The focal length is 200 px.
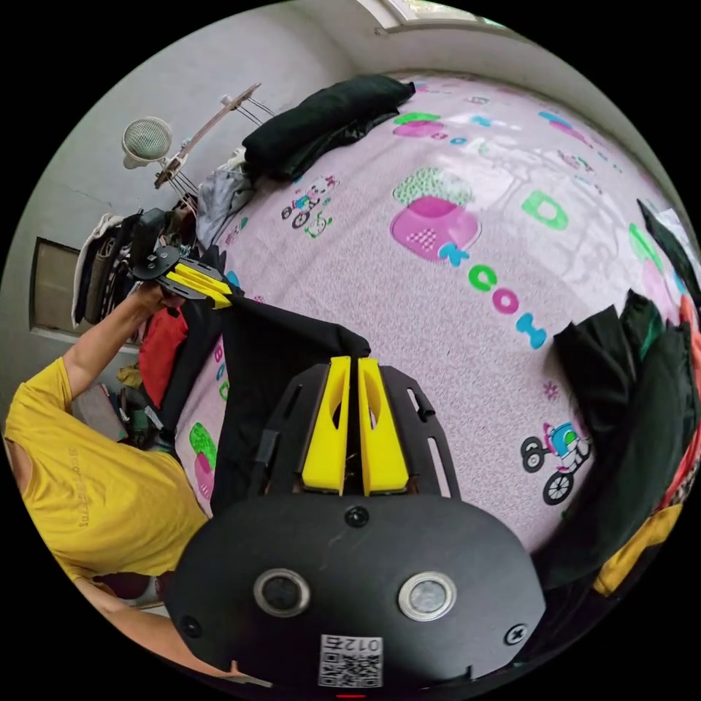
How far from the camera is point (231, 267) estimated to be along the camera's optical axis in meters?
0.51

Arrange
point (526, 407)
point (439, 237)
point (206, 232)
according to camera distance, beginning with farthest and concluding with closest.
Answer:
point (206, 232)
point (439, 237)
point (526, 407)

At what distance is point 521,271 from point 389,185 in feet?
1.00

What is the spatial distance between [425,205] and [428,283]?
0.538 feet

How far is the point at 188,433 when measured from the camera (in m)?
0.47

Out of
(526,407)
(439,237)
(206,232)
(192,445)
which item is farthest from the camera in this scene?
(206,232)

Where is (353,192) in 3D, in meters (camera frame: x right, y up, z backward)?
(0.003, 0.360, -0.364)

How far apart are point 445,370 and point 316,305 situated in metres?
0.23

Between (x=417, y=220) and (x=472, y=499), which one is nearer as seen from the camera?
(x=472, y=499)

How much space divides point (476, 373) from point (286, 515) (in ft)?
0.86

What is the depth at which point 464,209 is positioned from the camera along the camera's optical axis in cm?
26.2

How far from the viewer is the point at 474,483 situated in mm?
211

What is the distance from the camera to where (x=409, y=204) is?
304mm

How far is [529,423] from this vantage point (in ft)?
0.64

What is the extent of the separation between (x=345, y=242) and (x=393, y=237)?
0.305 ft

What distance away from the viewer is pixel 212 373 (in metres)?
0.46

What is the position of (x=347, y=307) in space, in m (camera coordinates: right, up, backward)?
(-0.007, 0.081, -0.324)

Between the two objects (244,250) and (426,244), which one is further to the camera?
(244,250)

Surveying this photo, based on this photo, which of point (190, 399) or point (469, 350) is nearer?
point (469, 350)

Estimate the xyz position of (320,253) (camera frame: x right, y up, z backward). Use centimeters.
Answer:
(-6.1, 20.3, -36.7)

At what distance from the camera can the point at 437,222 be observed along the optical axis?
28.0 centimetres

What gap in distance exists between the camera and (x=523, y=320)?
214mm

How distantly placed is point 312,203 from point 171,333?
518 millimetres
